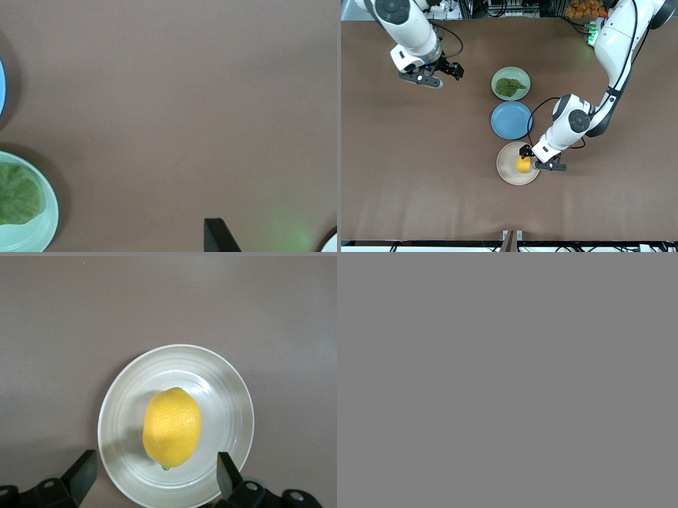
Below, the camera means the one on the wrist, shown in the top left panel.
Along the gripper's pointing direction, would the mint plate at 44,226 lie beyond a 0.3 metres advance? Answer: Yes
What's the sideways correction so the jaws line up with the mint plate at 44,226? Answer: 0.099 metres to the left
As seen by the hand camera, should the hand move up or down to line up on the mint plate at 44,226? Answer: Down
